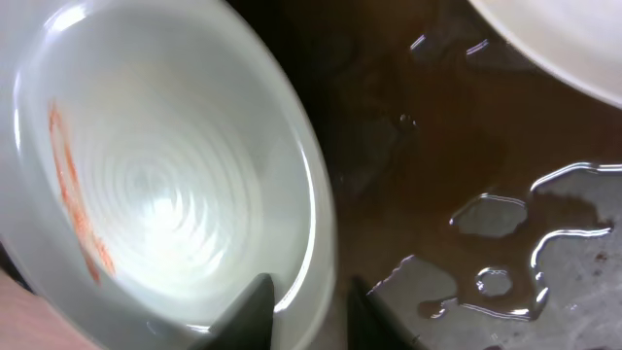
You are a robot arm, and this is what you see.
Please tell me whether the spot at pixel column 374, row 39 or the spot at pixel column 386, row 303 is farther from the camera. the spot at pixel column 386, row 303
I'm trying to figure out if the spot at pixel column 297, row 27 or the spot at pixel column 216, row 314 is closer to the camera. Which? the spot at pixel column 297, row 27
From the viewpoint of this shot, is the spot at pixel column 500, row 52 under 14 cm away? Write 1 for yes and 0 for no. 1
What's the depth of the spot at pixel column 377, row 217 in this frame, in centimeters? ~11.9 cm
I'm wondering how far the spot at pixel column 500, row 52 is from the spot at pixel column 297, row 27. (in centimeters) ~6.4 cm
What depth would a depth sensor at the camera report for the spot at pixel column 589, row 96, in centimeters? ~8.9 cm
